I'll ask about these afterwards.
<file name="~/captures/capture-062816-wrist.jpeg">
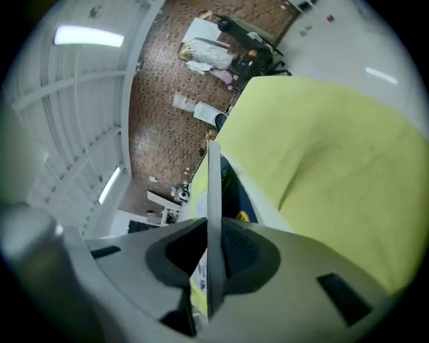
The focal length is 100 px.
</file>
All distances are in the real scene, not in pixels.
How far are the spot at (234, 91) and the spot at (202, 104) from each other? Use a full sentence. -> The direct distance between the spot at (234, 91) and the spot at (202, 104) works out to 0.78 meters.
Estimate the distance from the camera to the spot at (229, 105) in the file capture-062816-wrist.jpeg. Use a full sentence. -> The camera is separated from the spot at (229, 105) in the file capture-062816-wrist.jpeg by 2.04 meters.
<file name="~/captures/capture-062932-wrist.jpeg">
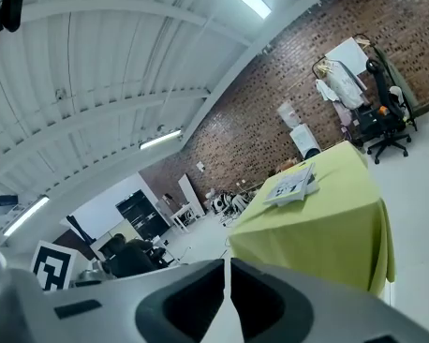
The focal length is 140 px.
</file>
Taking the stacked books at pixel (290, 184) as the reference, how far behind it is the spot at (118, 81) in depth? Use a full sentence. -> The camera's distance to the spot at (118, 81) is greater than its distance to the stacked books at pixel (290, 184) by 1.22 meters.
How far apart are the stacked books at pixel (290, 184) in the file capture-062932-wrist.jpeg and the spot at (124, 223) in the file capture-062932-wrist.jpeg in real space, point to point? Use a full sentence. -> The Euclidean distance from the stacked books at pixel (290, 184) in the file capture-062932-wrist.jpeg to the spot at (124, 223) in the file capture-062932-wrist.jpeg measures 6.79 meters.
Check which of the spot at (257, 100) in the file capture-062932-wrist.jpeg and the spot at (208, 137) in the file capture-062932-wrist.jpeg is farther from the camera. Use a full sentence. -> Of the two, the spot at (257, 100) in the file capture-062932-wrist.jpeg and the spot at (208, 137) in the file capture-062932-wrist.jpeg, the farther is the spot at (208, 137) in the file capture-062932-wrist.jpeg.
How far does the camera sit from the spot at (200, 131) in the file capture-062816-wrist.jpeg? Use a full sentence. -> The spot at (200, 131) in the file capture-062816-wrist.jpeg appears at a camera distance of 2.53 meters.
